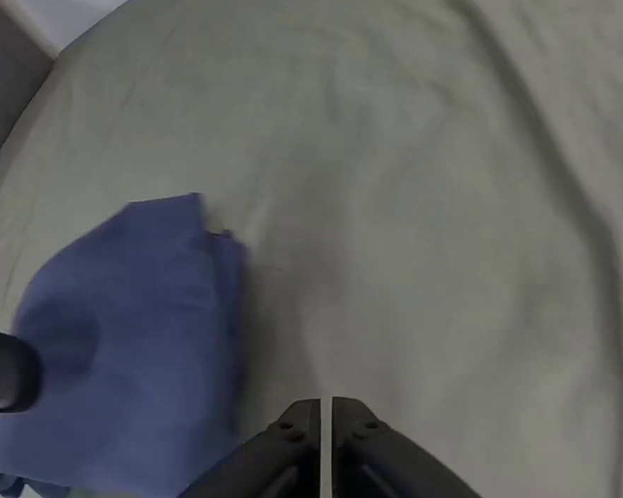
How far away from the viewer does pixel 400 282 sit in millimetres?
215

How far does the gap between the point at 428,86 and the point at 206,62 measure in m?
0.291

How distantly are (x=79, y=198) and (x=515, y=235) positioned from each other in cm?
44.0

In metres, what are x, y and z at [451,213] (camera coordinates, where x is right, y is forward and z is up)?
(0.081, 0.221, 0.020)

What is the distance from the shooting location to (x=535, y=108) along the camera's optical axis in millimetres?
228

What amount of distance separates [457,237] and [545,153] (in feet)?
0.262

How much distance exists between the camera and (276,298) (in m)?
0.243

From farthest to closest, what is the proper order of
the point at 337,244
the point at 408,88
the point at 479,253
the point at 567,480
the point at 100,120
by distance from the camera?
the point at 100,120, the point at 408,88, the point at 337,244, the point at 479,253, the point at 567,480

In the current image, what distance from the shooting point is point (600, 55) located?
0.224 meters

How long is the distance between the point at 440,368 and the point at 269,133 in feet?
0.748

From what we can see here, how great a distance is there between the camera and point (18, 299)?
378 mm

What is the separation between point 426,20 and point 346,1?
11.7 cm

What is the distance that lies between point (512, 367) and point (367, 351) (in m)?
0.074

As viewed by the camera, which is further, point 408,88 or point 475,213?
point 408,88

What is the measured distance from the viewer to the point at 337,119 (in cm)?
29.6

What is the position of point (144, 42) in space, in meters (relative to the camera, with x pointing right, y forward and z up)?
(-0.290, 0.594, 0.354)

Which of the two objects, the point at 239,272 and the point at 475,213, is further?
the point at 239,272

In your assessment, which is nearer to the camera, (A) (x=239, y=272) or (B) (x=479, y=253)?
(B) (x=479, y=253)

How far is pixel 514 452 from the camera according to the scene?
0.495 feet

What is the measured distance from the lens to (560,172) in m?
0.202

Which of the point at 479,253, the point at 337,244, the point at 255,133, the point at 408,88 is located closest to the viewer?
the point at 479,253

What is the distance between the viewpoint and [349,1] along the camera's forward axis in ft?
1.255

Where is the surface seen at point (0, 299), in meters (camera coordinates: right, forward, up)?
(-0.389, 0.401, -0.065)
